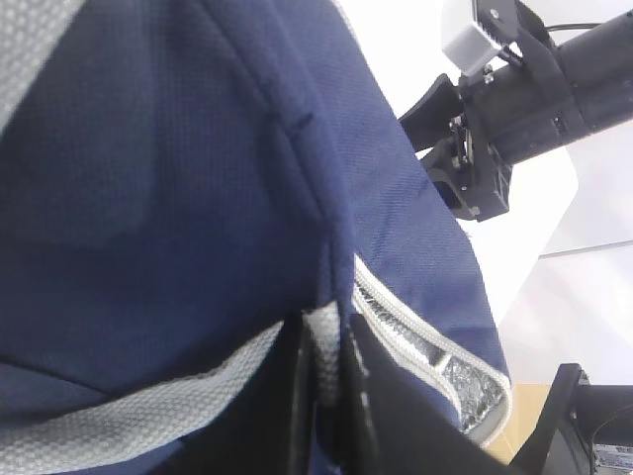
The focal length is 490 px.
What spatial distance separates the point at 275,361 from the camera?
0.09 meters

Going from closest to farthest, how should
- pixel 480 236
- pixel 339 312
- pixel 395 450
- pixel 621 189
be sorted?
pixel 395 450 → pixel 339 312 → pixel 480 236 → pixel 621 189

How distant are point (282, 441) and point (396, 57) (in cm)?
46.3

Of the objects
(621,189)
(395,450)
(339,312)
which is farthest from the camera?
(621,189)

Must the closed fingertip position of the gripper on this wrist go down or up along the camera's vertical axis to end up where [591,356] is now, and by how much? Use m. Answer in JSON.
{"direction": "down", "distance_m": 0.220}

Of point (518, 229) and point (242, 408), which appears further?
point (518, 229)

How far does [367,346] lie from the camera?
9.7 centimetres

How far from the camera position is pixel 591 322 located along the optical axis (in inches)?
35.18

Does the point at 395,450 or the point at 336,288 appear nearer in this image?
the point at 395,450

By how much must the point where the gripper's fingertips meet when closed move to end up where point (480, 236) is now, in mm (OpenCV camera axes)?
(170, -20, 397)

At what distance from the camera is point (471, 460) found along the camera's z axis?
2.48 inches

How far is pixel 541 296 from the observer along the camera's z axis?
0.93m

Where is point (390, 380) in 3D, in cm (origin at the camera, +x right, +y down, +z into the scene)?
(1.3, 2.8, 8.6)

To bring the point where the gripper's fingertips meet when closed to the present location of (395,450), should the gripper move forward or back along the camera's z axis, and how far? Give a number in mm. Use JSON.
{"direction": "back", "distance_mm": 55}

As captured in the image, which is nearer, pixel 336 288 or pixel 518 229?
pixel 336 288

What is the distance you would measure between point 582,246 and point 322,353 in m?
0.86

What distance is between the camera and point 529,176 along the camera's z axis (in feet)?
2.04

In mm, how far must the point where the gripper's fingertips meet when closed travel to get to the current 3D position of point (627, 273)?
861

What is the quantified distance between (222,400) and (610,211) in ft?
2.69

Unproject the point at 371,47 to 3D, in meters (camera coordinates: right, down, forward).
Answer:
(0.051, -0.162, 0.458)

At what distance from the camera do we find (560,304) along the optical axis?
0.92 m

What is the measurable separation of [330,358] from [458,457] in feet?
0.13

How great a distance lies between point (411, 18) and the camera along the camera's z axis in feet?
1.68

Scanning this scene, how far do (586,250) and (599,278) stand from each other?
0.184 ft

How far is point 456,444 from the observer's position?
6.7 centimetres

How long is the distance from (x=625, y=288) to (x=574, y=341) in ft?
0.53

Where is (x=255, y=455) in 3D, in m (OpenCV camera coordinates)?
(-0.008, 0.031, 0.064)
